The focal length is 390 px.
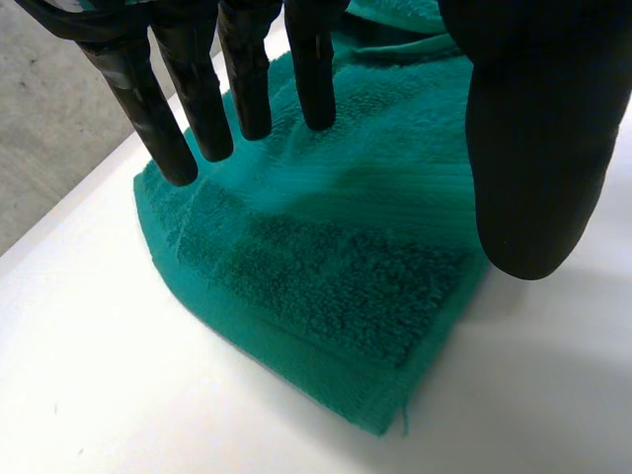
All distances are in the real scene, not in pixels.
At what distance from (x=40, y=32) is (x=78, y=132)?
0.155 meters

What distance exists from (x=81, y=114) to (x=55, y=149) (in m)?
0.074

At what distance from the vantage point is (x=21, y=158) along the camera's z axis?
596mm

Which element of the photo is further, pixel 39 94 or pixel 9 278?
pixel 39 94

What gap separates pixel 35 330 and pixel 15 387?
55 millimetres

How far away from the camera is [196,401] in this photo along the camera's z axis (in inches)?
6.62

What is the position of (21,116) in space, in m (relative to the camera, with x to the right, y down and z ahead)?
(-0.456, -0.192, 0.592)

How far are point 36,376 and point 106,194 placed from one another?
0.877 feet

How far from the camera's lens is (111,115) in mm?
679

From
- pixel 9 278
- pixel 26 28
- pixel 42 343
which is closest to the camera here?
pixel 42 343

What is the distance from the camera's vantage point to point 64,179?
63.8cm

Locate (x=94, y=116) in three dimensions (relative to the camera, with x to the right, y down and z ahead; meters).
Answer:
(-0.383, -0.214, 0.661)

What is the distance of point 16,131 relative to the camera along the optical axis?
1.931 ft

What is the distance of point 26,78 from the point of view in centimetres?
59.1

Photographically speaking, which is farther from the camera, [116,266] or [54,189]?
[54,189]

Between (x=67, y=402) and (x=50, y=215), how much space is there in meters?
0.473

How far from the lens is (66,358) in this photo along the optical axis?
23.6 centimetres

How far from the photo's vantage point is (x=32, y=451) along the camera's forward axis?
192 millimetres

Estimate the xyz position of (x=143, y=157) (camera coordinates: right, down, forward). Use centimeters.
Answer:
(-21.4, -10.2, 47.7)

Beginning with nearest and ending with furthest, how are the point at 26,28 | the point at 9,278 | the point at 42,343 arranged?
the point at 42,343, the point at 9,278, the point at 26,28

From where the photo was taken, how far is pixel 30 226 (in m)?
0.611

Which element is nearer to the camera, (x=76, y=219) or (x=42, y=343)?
(x=42, y=343)

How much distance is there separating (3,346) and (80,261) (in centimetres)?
8.3
